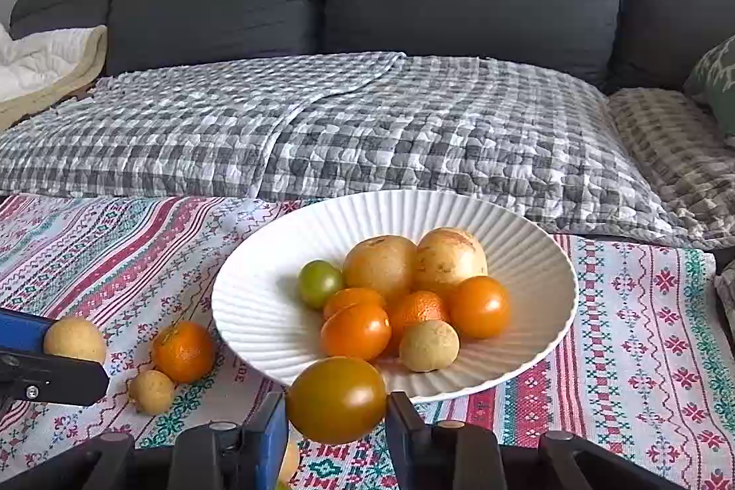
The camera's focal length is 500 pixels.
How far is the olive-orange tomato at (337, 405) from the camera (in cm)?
14.4
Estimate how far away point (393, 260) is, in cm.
29.0
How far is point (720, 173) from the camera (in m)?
0.334
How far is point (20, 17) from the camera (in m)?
1.194
